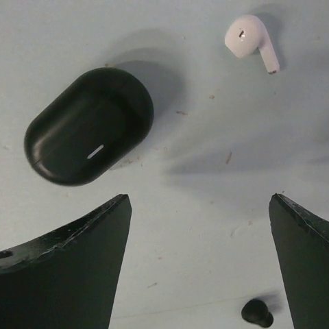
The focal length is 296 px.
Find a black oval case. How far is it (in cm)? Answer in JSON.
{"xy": [87, 124], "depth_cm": 12.8}
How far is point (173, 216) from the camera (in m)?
0.183
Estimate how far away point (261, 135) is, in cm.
16.2
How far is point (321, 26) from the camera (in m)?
0.138
